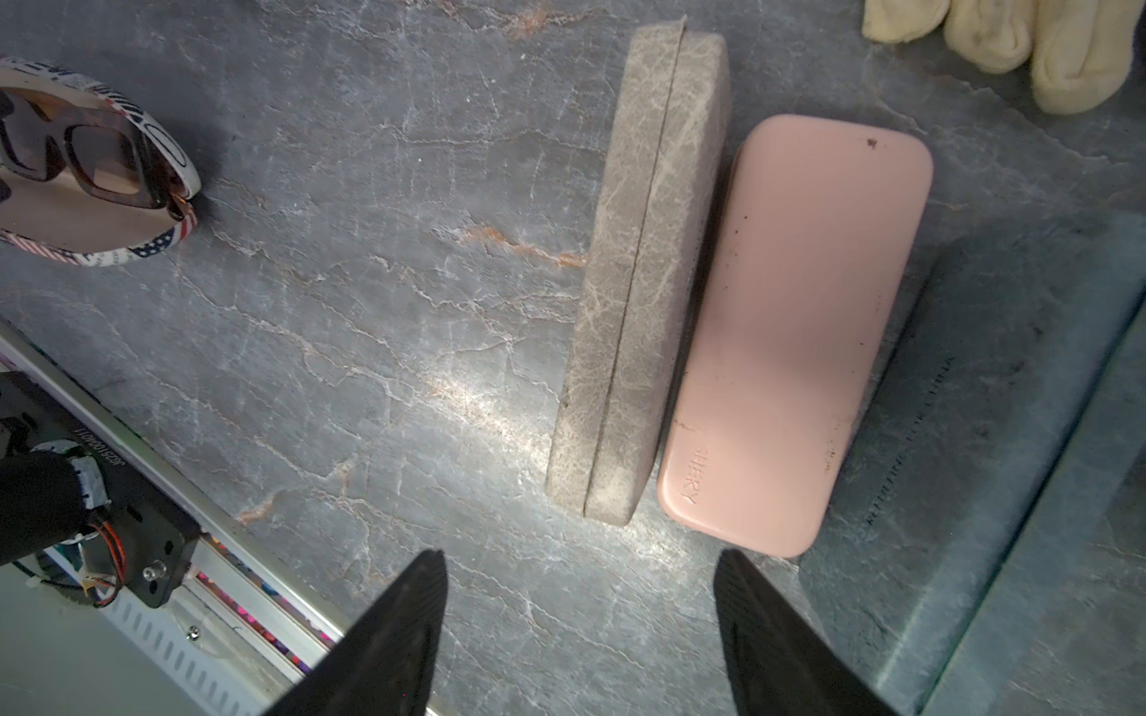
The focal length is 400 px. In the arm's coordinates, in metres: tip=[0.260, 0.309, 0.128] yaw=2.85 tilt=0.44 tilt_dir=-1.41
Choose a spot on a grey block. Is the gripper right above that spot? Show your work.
Grey block: at (670, 123)
Spot straight below the gripper: (604, 491)
Offset right in the picture ≈ 0.020 m
Offset up in the picture ≈ 0.116 m
Picture right, in the arm's axes = (cos(yaw), sin(yaw)) = (cos(2.85), sin(2.85)) = (-0.958, 0.287)
Picture up, in the arm's axes = (-sin(yaw), cos(yaw)) = (-0.287, -0.958)
Move = offset right * picture right + offset up * picture up = 0.020 * (-0.958, 0.287) + 0.116 * (-0.287, -0.958) = (-0.052, -0.105) m
New position = tip + move = (0.260, 0.309) + (-0.052, -0.105) = (0.208, 0.204) m
Distance to move = sqrt((-0.052)^2 + (-0.105)^2) = 0.117 m
Lined up (within 0.02 m)? 0.117 >= 0.02, so no
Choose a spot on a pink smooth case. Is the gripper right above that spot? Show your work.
Pink smooth case: at (829, 190)
Spot straight below the gripper: (604, 491)
Offset right in the picture ≈ 0.079 m
Offset up in the picture ≈ 0.102 m
Picture right, in the arm's axes = (cos(yaw), sin(yaw)) = (cos(2.85), sin(2.85)) = (-0.958, 0.287)
Picture up, in the arm's axes = (-sin(yaw), cos(yaw)) = (-0.287, -0.958)
Move = offset right * picture right + offset up * picture up = 0.079 * (-0.958, 0.287) + 0.102 * (-0.287, -0.958) = (-0.105, -0.075) m
New position = tip + move = (0.260, 0.309) + (-0.105, -0.075) = (0.155, 0.234) m
Distance to move = sqrt((-0.105)^2 + (-0.075)^2) = 0.129 m
Lined up (within 0.02 m)? 0.129 >= 0.02, so no
